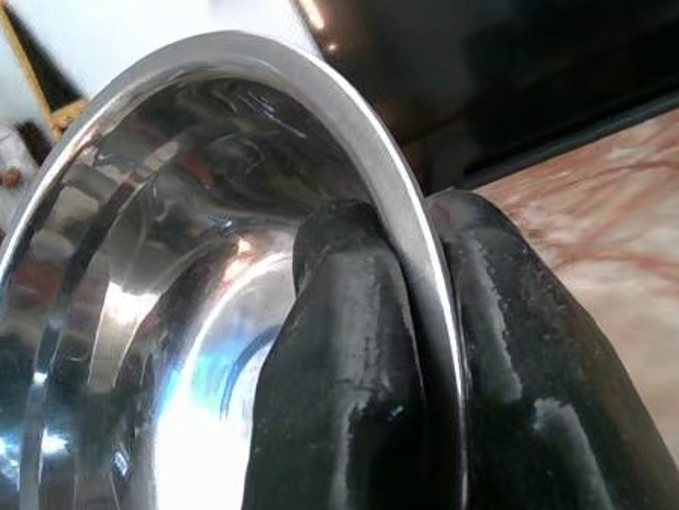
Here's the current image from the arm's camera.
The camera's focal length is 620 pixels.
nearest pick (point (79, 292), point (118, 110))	point (118, 110)
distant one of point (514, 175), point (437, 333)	point (514, 175)
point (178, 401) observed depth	16 cm
